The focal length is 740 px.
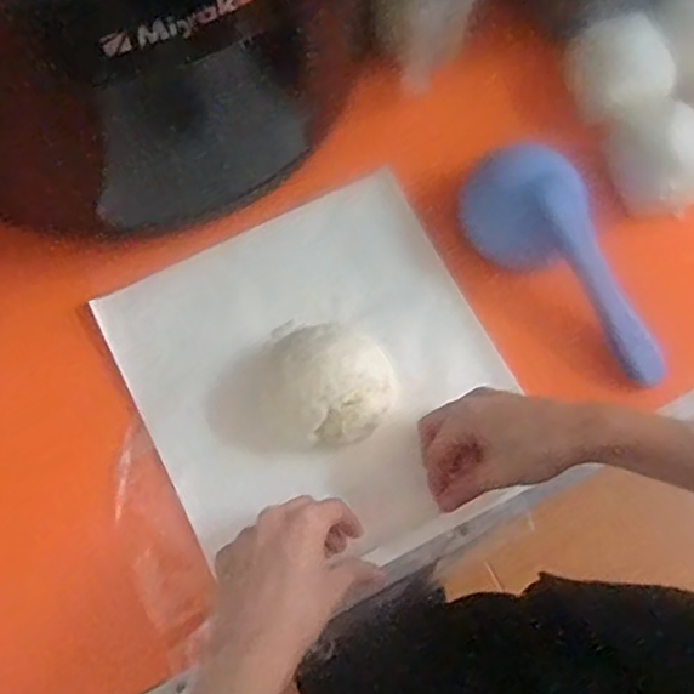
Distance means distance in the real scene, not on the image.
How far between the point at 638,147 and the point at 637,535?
0.958 feet

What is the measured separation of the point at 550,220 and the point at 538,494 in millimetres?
192

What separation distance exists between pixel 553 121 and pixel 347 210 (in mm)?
186

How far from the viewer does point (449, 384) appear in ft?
1.78

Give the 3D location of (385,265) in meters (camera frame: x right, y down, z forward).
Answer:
(0.029, -0.063, 0.569)

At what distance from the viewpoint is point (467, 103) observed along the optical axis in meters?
0.60

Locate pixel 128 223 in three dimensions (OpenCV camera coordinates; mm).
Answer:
(-159, -90, 538)

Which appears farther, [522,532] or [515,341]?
[515,341]

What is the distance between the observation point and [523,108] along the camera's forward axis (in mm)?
600

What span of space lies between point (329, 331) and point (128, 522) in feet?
0.63

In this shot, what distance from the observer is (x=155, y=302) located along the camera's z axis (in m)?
0.55

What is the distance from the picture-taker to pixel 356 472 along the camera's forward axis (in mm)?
524

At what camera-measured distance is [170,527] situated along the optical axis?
51.4 centimetres

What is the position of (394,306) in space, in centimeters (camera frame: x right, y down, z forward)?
(3.6, -3.1, 56.3)

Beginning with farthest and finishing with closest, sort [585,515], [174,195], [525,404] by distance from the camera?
[174,195], [585,515], [525,404]

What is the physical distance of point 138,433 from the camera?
52.6cm

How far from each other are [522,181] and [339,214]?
140mm

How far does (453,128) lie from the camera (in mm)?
611

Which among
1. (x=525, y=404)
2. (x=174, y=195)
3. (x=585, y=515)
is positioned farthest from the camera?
(x=174, y=195)

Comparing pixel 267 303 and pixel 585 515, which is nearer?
pixel 585 515

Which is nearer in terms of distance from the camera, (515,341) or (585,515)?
(585,515)

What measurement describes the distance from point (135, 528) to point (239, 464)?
8.3 cm

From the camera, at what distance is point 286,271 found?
57.0cm
